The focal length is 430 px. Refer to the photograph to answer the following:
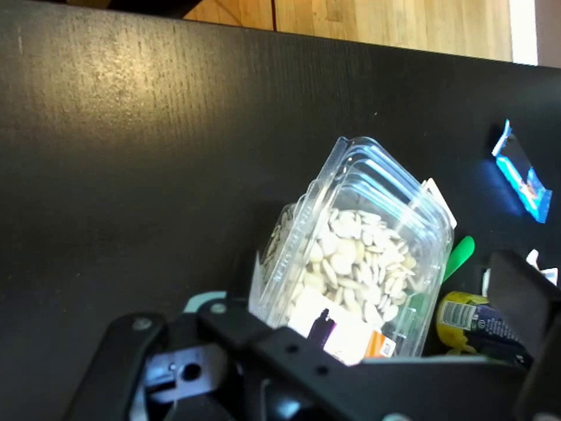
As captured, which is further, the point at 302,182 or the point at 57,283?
the point at 302,182

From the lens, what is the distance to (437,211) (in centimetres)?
31.5

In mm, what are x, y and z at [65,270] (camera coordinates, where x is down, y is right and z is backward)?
(32, -116, -236)

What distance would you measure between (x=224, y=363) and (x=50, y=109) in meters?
0.188

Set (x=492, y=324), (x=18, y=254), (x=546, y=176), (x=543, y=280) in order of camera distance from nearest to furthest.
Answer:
(x=543, y=280)
(x=18, y=254)
(x=492, y=324)
(x=546, y=176)

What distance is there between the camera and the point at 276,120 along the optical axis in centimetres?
31.5

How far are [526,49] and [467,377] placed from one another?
2689mm

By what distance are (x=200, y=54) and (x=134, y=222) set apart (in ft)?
0.380

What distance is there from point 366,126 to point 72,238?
9.67 inches

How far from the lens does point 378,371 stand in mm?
88

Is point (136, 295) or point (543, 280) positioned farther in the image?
point (136, 295)

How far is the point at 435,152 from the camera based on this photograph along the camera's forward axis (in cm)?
43.1

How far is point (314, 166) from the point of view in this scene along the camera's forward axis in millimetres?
337

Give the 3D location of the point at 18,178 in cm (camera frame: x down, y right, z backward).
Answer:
(-1.7, -13.3, -22.4)

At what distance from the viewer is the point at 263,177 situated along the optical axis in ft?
1.015

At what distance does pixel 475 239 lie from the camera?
48.1cm

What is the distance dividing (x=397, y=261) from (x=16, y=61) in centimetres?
26.5

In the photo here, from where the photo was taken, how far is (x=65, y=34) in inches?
9.28

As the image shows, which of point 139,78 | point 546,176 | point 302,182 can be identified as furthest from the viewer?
point 546,176

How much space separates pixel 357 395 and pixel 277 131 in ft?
0.847

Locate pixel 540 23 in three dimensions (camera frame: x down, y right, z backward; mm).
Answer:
(-994, 1377, -2231)

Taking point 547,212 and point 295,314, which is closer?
point 295,314

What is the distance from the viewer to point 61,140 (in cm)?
23.5
